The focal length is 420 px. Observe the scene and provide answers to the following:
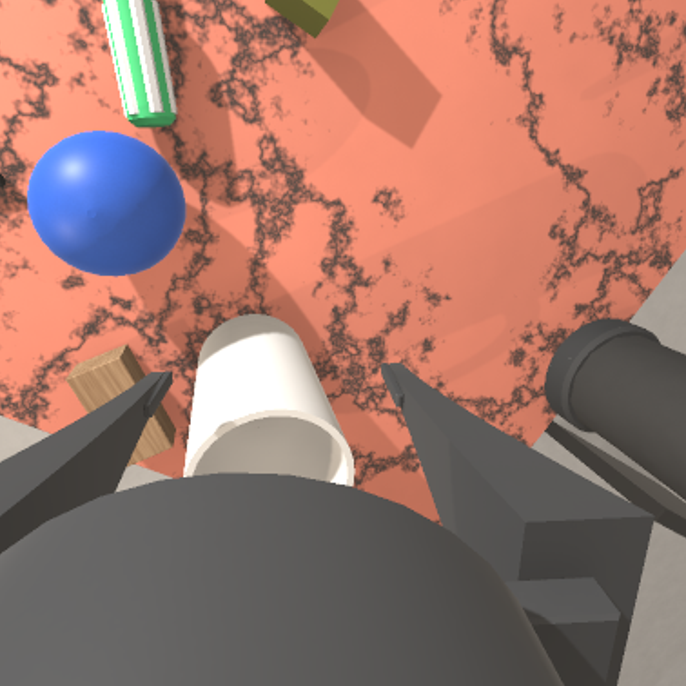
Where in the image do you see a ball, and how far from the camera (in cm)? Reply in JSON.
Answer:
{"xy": [106, 204], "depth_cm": 15.4}

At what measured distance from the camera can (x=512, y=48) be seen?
235 millimetres

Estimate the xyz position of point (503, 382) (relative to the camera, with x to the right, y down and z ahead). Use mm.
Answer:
(120, 25, 333)

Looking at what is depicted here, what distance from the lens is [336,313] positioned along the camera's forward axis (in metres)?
0.27

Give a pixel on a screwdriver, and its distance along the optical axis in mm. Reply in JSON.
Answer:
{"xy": [133, 19], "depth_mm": 162}

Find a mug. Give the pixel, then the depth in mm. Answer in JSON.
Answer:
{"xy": [258, 387], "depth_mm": 176}

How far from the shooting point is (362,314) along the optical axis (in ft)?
0.91

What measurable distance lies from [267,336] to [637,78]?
287 millimetres

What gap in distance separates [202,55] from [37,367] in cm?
19.9

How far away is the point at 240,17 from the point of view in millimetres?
191

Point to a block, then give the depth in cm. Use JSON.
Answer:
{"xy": [109, 382], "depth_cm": 23.0}

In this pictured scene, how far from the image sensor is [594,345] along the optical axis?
0.32 metres

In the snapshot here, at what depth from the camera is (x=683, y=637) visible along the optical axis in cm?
207.1

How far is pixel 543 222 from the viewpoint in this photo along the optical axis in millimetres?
287

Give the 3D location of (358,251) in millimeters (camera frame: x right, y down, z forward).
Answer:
(9, -60, 260)

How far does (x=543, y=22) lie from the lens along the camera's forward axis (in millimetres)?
234
